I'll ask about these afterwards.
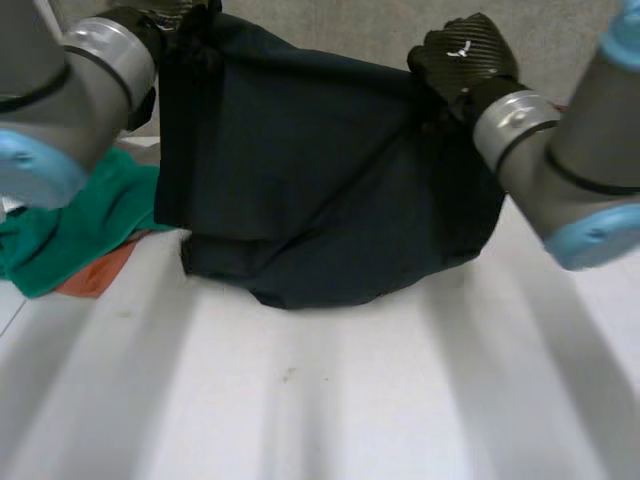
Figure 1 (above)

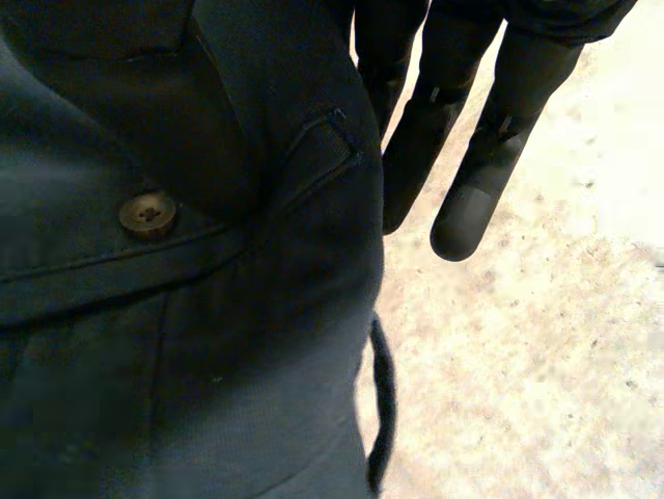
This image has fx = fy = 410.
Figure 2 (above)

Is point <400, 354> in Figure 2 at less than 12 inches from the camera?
no

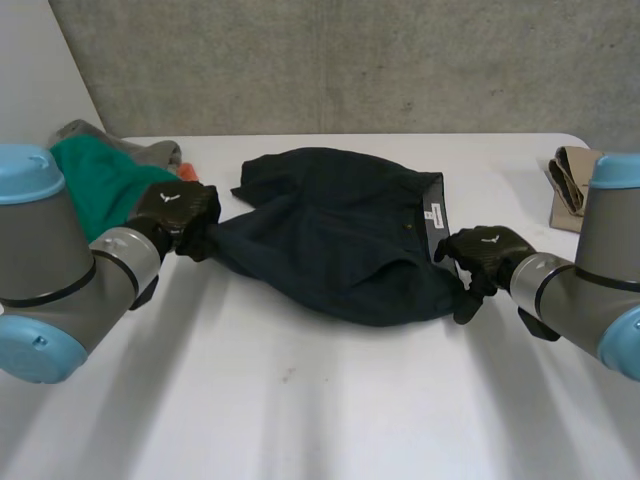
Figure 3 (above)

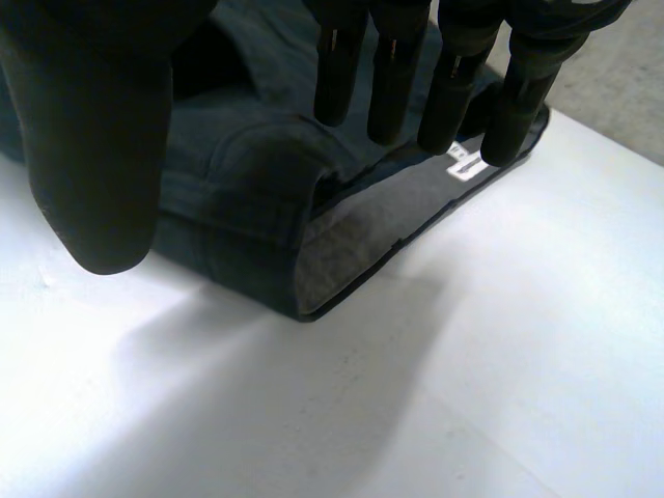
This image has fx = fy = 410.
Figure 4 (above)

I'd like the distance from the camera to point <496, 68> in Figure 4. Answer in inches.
22.9 inches

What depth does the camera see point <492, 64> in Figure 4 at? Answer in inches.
23.0 inches

